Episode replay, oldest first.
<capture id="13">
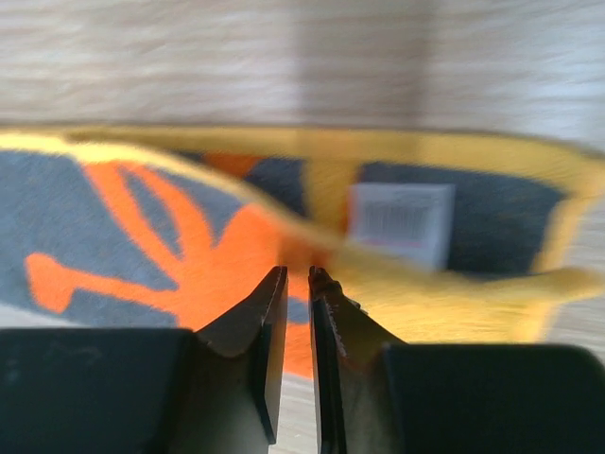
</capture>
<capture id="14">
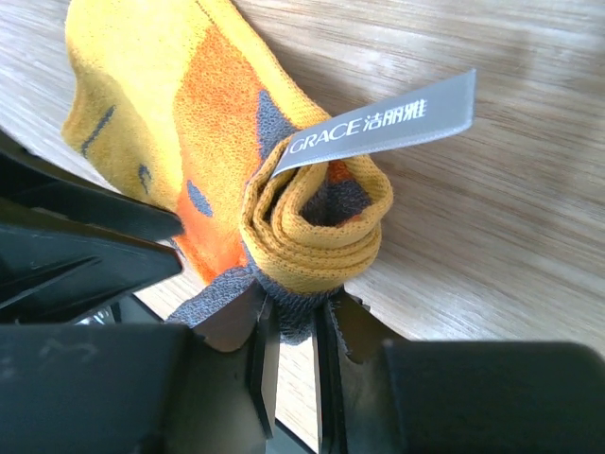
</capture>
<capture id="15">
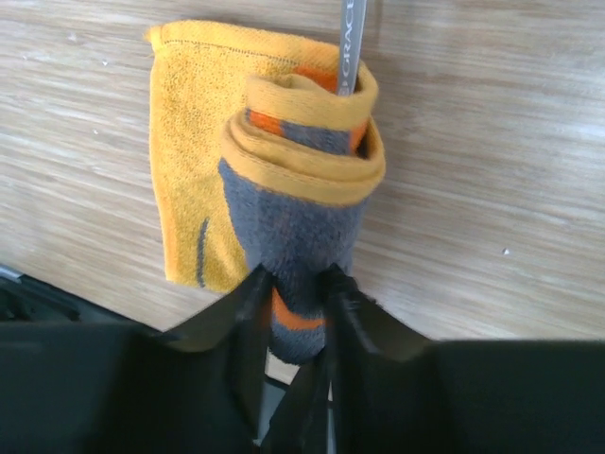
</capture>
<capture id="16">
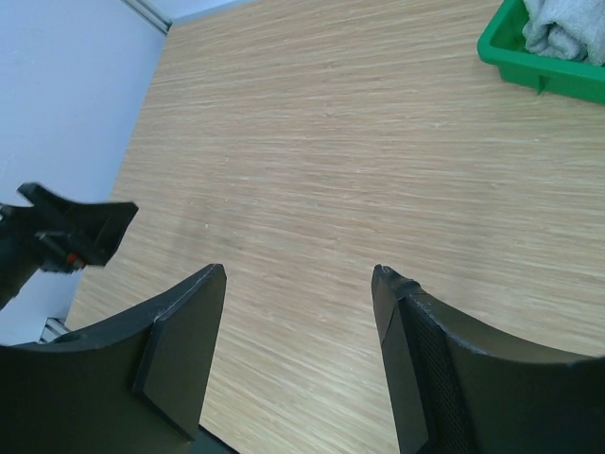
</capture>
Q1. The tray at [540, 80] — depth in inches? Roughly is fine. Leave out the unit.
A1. 14

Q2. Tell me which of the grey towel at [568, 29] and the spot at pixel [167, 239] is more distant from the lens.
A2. spot at pixel [167, 239]

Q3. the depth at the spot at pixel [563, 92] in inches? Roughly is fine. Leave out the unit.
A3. 14

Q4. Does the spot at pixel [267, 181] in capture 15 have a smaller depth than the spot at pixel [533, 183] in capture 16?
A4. Yep.

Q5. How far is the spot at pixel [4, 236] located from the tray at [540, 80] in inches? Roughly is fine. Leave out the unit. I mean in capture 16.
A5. 20

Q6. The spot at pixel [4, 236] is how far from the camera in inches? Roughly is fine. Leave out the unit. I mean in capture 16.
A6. 13

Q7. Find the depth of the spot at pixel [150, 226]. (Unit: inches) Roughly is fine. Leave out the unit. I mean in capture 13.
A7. 6

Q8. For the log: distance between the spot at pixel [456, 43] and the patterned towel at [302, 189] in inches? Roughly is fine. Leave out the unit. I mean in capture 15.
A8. 3

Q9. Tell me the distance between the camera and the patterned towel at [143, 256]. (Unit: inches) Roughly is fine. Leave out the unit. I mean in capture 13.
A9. 7

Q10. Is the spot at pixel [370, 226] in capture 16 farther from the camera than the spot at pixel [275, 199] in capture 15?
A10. Yep.

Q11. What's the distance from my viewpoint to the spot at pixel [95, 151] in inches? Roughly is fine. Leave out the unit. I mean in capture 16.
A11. 32

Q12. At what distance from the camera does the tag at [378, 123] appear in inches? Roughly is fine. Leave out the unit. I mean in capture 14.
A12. 3

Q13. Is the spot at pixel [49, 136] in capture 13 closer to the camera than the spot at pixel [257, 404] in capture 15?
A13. Nope.

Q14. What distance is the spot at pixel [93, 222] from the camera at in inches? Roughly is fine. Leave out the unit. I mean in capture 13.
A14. 7

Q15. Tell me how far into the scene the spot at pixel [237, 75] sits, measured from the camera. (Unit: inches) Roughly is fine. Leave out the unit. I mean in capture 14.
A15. 5

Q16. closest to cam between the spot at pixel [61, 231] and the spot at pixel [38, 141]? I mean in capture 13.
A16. spot at pixel [38, 141]

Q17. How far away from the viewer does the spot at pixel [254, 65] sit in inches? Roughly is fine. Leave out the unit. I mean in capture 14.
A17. 5

